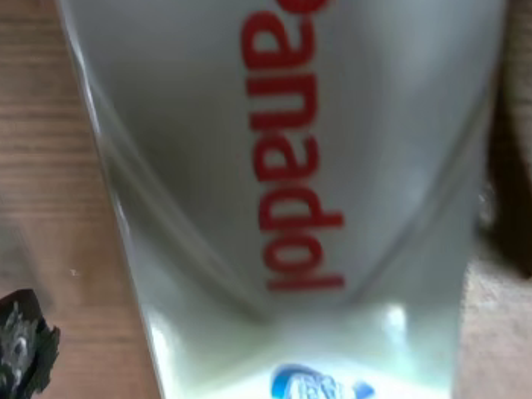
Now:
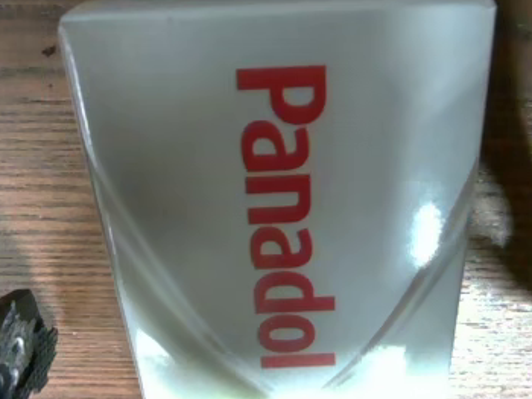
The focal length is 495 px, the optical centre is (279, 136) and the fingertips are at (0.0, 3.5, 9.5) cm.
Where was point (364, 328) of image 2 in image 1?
[374, 248]
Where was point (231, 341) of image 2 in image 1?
[236, 265]
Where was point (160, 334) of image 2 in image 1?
[160, 260]
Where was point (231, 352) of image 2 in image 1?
[236, 277]
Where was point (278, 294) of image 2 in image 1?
[283, 210]
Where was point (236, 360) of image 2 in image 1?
[241, 285]
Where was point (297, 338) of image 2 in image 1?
[304, 259]
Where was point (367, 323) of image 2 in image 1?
[377, 243]
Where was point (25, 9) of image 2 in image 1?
out of view
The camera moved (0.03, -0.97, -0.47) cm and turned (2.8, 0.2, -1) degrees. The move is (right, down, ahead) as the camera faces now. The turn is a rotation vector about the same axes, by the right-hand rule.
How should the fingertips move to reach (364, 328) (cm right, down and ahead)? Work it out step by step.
In image 1: (374, 248)
Lens distortion: small
Corrected for the turn = (374, 248) rotated by (-2.8, -0.2, 1) degrees = (371, 275)
Parallax in y = 275 - 328 = -53 px
Pixels from centre = 275 - 136 = 139 px
Depth = (focal length · move down - pixels from centre · move ahead) / parallax = (495 · (-0.97) - 139 · (-0.47)) / (-53) = (-480.15 - (-65.33)) / (-53) = -414.82 / (-53) = 7.8 cm
Right of the camera = (x - centre x) · depth / focal length = (364 - 279) · 7.8 / 495 = 1.3 cm
Down from the camera = (y - centre y) · depth / focal length = (328 - 136) · 7.8 / 495 = 3.0 cm
Offset = (right, down, depth) - fingertips = (1.3, 3.0, 7.8) - (0.0, 3.5, 9.5) = (1.3, -0.5, -1.7) cm
Between the fingers? maybe
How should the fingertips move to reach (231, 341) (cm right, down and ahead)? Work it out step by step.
In image 1: (236, 265)
Lens distortion: small
Corrected for the turn = (236, 265) rotated by (-2.8, -0.2, 1) degrees = (231, 290)
Parallax in y = 290 - 341 = -51 px
Pixels from centre = 290 - 136 = 154 px
Depth = (focal length · move down - pixels from centre · move ahead) / parallax = (495 · (-0.97) - 154 · (-0.47)) / (-51) = (-480.15 - (-72.38)) / (-51) = -407.77 / (-51) = 8.0 cm
Right of the camera = (x - centre x) · depth / focal length = (231 - 279) · 8.0 / 495 = -0.8 cm
Down from the camera = (y - centre y) · depth / focal length = (341 - 136) · 8.0 / 495 = 3.3 cm
Offset = (right, down, depth) - fingertips = (-0.8, 3.3, 8.0) - (0.0, 3.5, 9.5) = (-0.8, -0.2, -1.5) cm
Between the fingers? yes
